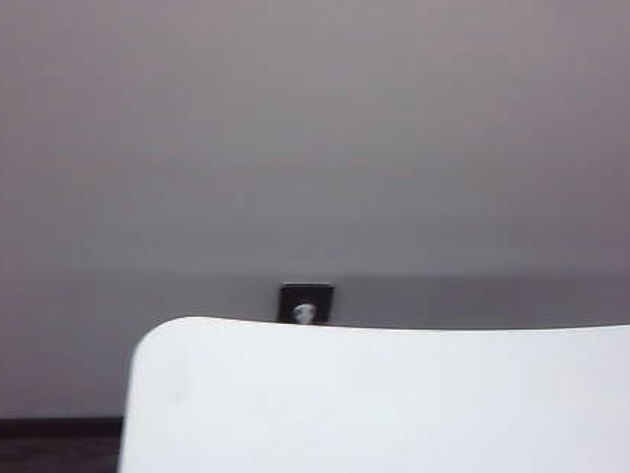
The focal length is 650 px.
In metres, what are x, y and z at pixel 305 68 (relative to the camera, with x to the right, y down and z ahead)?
(-0.011, -0.199, 0.777)

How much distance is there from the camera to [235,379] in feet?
1.740

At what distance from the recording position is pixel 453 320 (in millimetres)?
1107

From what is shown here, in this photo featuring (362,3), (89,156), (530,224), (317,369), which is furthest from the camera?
(530,224)

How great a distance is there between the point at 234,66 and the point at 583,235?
59.4 centimetres

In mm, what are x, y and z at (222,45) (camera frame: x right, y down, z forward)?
(-105, -217, 749)

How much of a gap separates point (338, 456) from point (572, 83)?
581 mm

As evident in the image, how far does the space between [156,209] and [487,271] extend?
1.713 feet

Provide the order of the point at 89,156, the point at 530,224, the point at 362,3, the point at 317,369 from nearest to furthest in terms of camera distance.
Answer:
the point at 317,369 < the point at 362,3 < the point at 89,156 < the point at 530,224

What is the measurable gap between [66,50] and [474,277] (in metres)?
0.673

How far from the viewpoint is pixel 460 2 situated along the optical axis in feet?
2.433

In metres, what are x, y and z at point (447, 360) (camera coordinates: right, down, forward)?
(0.117, 0.109, 0.569)

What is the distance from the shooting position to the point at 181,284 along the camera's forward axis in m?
0.995

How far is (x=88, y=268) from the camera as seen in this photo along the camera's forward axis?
0.957 m

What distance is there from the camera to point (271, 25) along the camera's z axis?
73.8 cm

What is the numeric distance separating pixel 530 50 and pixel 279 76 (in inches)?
11.87

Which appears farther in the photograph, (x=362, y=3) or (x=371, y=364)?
(x=362, y=3)

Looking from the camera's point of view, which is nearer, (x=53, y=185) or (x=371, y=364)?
(x=371, y=364)

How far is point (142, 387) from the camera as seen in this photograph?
514 mm

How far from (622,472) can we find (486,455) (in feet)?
0.348

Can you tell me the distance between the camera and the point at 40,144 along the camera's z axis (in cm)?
81.2

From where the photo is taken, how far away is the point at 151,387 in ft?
1.690

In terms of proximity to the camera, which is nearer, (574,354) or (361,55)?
(574,354)
